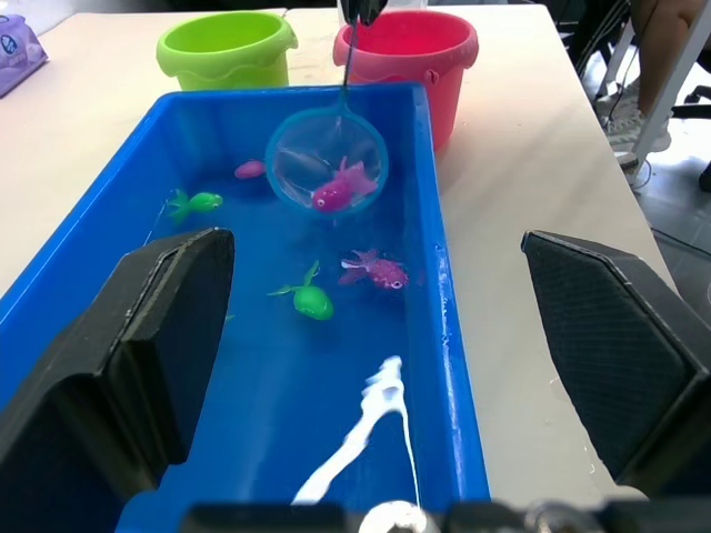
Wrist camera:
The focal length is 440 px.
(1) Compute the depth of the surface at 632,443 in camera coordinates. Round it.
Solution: 7 cm
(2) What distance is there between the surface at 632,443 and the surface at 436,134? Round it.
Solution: 32 cm
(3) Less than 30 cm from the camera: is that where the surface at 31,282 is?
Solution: yep
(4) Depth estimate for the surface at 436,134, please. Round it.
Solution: 35 cm
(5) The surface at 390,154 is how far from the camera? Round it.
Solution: 32 cm
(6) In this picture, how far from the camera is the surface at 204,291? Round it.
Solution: 8 cm
